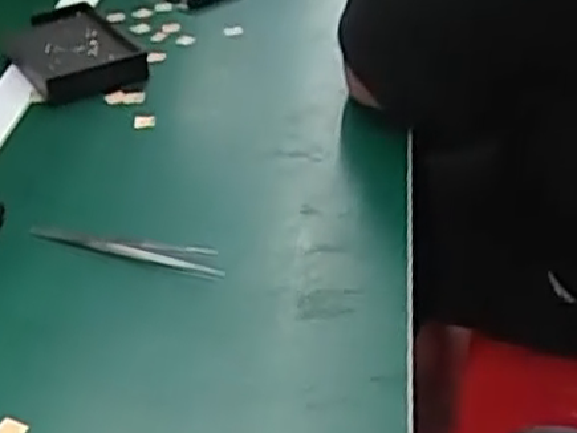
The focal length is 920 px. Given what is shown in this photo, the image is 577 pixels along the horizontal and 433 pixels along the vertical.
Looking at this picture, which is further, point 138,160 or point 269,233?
point 138,160

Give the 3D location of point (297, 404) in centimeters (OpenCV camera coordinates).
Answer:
(0.4, 9.3, 46.3)

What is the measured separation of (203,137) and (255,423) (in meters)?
0.33

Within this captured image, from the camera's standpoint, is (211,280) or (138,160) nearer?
(211,280)

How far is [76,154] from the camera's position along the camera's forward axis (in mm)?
669

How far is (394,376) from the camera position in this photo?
1.557ft

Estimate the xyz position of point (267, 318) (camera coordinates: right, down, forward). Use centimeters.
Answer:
(-1.2, 5.6, 51.4)

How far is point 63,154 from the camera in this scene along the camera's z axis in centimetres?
67.0

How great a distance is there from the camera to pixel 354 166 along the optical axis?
635 millimetres

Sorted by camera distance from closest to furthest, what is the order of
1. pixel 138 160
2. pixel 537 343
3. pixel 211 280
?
pixel 211 280, pixel 138 160, pixel 537 343

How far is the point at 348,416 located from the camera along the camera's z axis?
1.493ft

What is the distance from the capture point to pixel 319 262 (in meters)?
0.55

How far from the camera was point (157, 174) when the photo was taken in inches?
26.81

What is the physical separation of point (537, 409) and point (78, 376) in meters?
0.63

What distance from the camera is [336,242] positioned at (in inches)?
22.08

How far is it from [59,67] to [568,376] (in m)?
0.57

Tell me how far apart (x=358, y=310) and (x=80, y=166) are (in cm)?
25.9

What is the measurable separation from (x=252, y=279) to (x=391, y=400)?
118 mm

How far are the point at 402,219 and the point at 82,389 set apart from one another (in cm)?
23.0

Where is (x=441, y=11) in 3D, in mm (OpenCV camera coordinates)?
(101, -139, 660)

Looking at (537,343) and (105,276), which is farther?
(537,343)

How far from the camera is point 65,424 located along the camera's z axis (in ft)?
1.46

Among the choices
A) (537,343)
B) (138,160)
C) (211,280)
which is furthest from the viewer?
(537,343)
